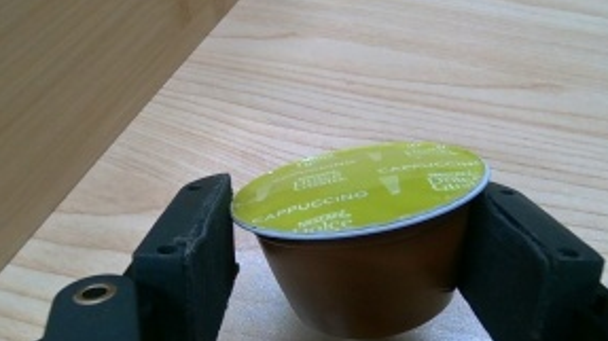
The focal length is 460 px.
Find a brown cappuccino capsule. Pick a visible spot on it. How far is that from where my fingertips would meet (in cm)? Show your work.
Where the fingertips would meet: at (344, 232), depth ≈ 11.2 cm
Brown cappuccino capsule: at (354, 212), depth ≈ 7.8 cm
Forward = object depth − fingertip depth = 7.8 − 11.2 = -3.4 cm
Right of the fingertips ≈ -0.1 cm
Down from the fingertips ≈ -0.6 cm
Distance = √(forward² + right² + down²) = √((-3.4)² + (-0.1)² + (-0.6)²) = 3.5 cm
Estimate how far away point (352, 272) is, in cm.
8.0
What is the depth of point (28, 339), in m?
0.132
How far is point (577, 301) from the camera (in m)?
0.071
